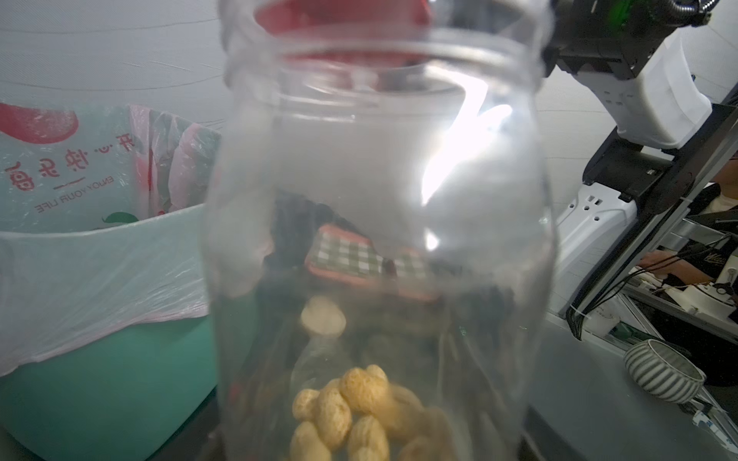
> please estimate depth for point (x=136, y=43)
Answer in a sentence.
It's roughly 49.7 cm from the lens.
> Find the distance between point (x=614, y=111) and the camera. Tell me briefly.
Approximately 27.3 cm.
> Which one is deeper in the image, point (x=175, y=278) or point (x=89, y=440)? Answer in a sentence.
The more distant is point (x=89, y=440).
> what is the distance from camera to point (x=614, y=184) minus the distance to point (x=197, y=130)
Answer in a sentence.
Depth difference is 6.1 cm.
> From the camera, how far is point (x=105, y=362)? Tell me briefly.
16.4 cm.
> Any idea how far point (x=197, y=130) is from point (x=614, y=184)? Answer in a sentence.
It comes to 53.6 cm.
